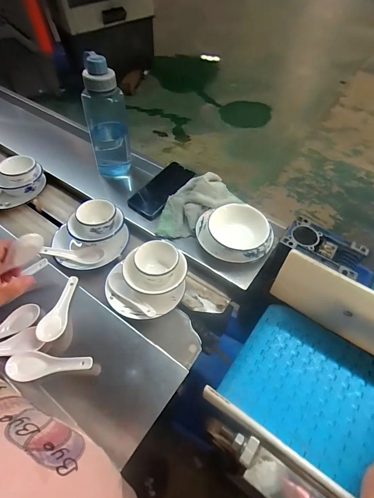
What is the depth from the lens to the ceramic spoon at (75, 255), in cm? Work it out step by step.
Edge pixels: (39, 253), (104, 253)
Real size across the line of sight ≈ 12.8 cm
Apparent size = 104 - 39 = 65 px
Focal length ≈ 280 px
Distance = focal length * real size / apparent size = 280 * 12.8 / 65 = 55.1 cm
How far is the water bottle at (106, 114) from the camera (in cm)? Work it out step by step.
Edge pixels: (94, 52), (115, 178)
Real size across the line of sight ≈ 28.7 cm
Apparent size = sqrt((115 - 94)^2 + (178 - 52)^2) = 128 px
Distance = focal length * real size / apparent size = 280 * 28.7 / 128 = 62.8 cm
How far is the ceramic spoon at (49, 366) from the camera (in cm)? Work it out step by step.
Edge pixels: (6, 375), (92, 357)
Real size across the line of sight ≈ 13.0 cm
Apparent size = sqrt((92 - 6)^2 + (375 - 357)^2) = 88 px
Distance = focal length * real size / apparent size = 280 * 13.0 / 88 = 41.4 cm
